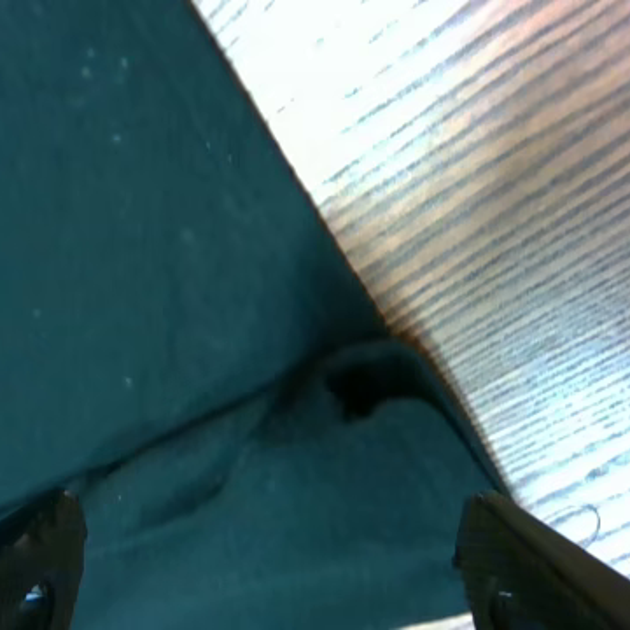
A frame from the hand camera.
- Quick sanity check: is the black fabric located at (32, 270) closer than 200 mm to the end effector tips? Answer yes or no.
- yes
